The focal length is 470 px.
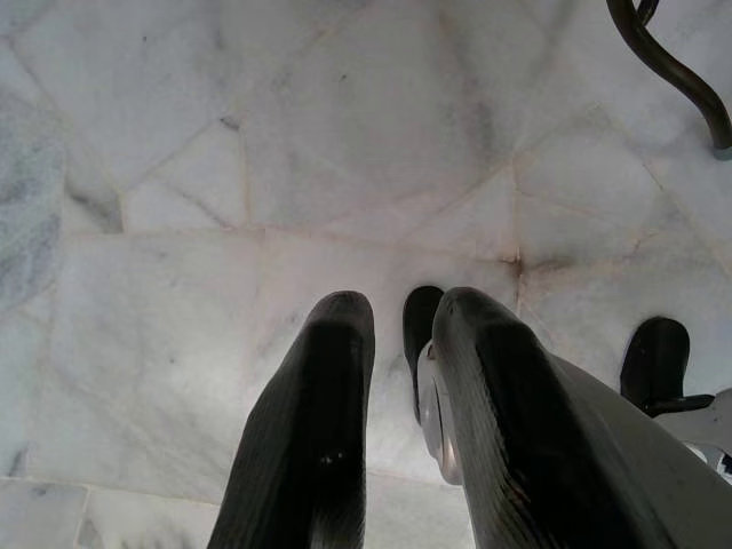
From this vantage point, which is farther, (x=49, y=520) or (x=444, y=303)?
(x=49, y=520)

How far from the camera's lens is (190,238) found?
2.263 ft

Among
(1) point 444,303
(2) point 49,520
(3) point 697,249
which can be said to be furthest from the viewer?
(2) point 49,520

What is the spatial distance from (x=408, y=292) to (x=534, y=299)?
0.17m

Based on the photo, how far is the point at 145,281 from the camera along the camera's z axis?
696 millimetres

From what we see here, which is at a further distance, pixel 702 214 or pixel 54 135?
pixel 54 135

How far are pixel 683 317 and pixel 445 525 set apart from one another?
0.43m

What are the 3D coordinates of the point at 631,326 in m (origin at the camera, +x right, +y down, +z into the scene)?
(0.355, 0.070, 0.629)

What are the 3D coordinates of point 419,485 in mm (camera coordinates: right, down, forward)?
(68, 289, 638)

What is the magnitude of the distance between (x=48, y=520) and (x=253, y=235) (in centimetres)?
53.5

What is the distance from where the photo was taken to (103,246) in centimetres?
70.4

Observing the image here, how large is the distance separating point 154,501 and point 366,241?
496 millimetres

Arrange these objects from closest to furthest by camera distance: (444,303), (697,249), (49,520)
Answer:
(444,303), (697,249), (49,520)

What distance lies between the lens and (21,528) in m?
0.71

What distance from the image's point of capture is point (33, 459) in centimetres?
71.0

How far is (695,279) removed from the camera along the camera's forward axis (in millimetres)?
624

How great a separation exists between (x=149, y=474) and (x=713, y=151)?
3.017 ft

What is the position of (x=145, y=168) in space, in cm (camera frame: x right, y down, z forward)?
(-33.7, -16.1, 70.0)

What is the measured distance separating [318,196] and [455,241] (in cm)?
20.6

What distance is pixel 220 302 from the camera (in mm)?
683

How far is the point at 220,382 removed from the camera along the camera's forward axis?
0.68 meters

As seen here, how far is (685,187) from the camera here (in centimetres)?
62.8
